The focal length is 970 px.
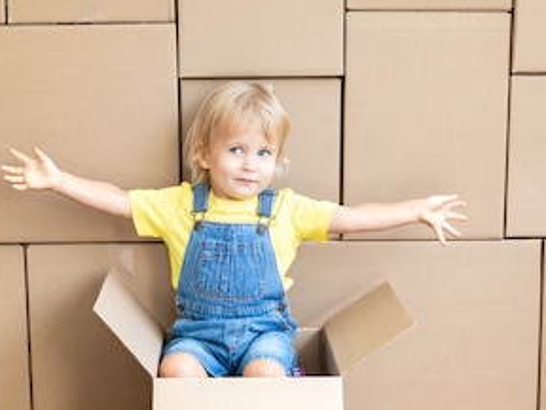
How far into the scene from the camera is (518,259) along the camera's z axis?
2035 millimetres

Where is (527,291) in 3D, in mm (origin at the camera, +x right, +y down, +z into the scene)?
(533, 181, 2042)

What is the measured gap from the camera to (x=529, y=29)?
6.48 feet

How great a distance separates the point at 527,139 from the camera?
2.01 m

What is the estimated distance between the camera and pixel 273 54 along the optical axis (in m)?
1.95

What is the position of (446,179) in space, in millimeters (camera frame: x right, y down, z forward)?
(355, -52, 2004)

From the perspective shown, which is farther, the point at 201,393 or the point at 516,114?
the point at 516,114

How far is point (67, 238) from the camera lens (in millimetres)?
1990

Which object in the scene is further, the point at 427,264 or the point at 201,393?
the point at 427,264

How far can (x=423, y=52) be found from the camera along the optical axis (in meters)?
1.97

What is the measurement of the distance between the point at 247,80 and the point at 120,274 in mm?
478

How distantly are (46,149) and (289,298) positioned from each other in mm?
590

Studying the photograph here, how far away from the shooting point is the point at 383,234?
2019 mm

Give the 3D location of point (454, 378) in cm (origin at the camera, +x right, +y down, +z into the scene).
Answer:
(39, 37, 206)

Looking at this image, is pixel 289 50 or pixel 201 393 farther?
pixel 289 50

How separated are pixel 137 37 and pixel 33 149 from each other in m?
0.31

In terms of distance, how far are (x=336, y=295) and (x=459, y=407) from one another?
0.37m

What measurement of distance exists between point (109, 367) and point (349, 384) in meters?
0.51

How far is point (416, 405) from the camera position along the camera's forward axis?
2.07 meters

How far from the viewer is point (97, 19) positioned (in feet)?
6.34

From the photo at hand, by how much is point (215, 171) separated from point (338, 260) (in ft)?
1.13
